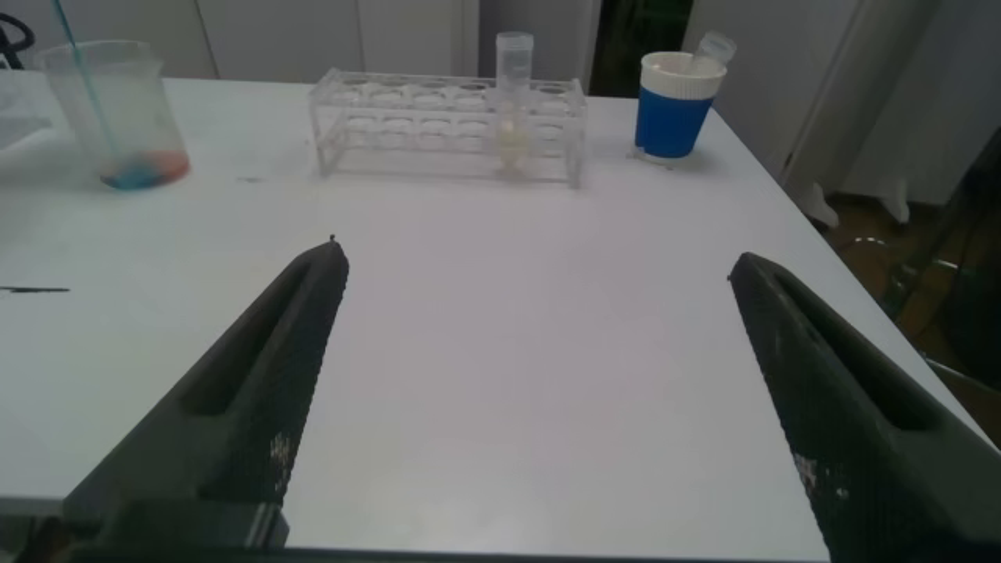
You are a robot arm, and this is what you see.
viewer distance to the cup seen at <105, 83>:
38.1 centimeters
